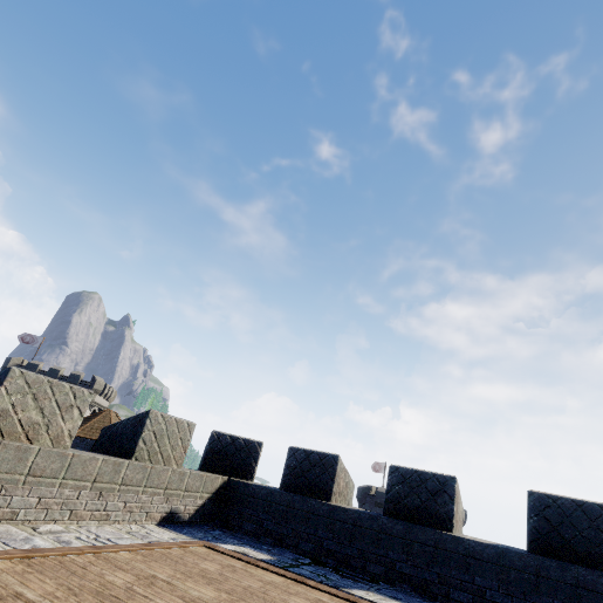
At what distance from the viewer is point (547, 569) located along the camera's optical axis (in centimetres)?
541

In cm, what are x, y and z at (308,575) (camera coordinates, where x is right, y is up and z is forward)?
(13, -447, 581)

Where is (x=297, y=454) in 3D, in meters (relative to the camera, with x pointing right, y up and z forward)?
(-0.05, -3.69, 8.64)

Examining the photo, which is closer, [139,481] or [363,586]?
[363,586]

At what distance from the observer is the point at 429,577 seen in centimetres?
610

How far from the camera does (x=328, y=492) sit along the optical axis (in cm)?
788

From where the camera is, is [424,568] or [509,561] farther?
[424,568]

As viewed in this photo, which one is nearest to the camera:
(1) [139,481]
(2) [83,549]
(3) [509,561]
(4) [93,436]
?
(2) [83,549]

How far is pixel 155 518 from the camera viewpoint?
286 inches

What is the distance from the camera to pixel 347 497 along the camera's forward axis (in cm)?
842

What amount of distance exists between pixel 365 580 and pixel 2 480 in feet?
19.1

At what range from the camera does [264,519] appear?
26.3 feet

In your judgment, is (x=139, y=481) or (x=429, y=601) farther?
(x=139, y=481)

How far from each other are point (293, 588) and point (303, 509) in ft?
8.96

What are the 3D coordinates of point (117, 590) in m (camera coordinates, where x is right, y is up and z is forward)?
(-1.85, -2.98, 3.80)

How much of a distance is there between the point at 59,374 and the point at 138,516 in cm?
5264

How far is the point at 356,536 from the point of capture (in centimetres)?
696

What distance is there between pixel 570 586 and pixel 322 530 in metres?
4.23

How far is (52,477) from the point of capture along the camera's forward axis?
19.1 ft

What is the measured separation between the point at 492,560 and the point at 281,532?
4.10 metres

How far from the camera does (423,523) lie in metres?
6.75

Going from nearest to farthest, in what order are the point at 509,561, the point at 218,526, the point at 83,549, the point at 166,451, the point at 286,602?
the point at 286,602
the point at 83,549
the point at 509,561
the point at 166,451
the point at 218,526

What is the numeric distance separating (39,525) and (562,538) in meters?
8.16
